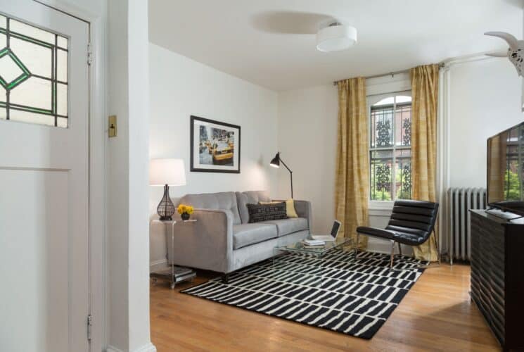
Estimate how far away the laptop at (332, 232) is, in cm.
398.0
